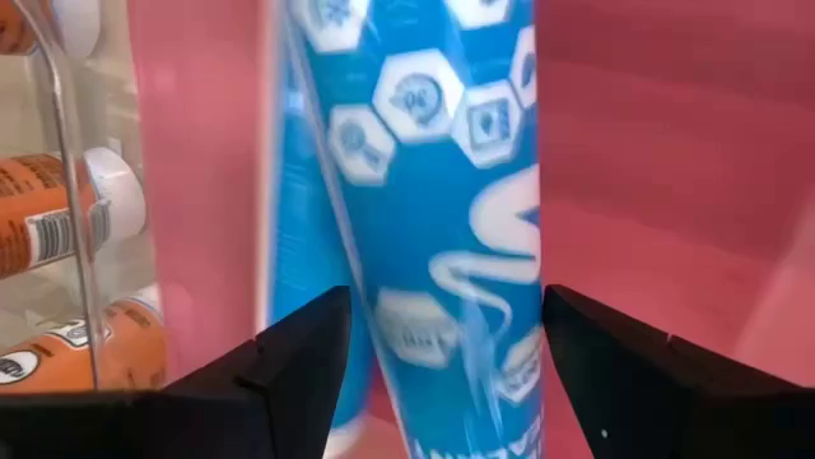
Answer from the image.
If I tell a helper to swap the blue-and-white silicone tube near (417, 69) with the orange sealant tube near (46, 364), in which direction would they carry the orange sealant tube near (46, 364) across the image, right or left? Answer: Right.
Would an arrow drawn from the gripper pointing toward the orange sealant tube near (46, 364) aim to the right or left? Answer: Left.
